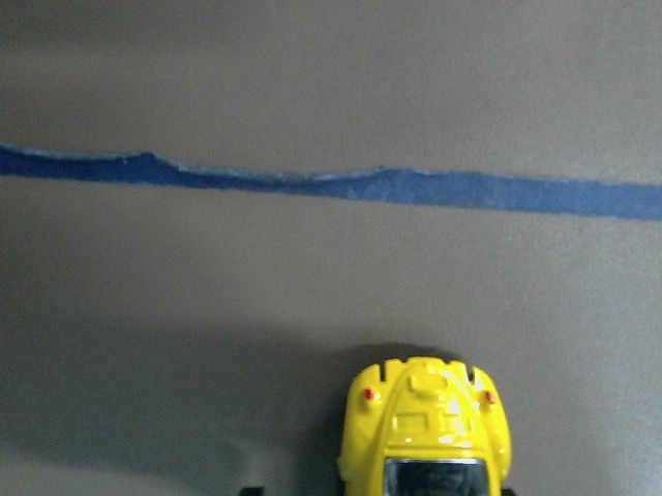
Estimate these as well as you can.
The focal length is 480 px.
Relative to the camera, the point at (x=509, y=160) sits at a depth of 13.0 cm.
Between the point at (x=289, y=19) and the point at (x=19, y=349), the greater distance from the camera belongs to the point at (x=19, y=349).
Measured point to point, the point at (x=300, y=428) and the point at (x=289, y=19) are 11.9 cm apart.
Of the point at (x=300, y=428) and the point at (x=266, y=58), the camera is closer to the point at (x=266, y=58).
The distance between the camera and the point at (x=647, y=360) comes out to 14.5 cm.
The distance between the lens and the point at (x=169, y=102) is 12.7 cm.
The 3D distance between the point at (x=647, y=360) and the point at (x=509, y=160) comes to 7.6 cm.
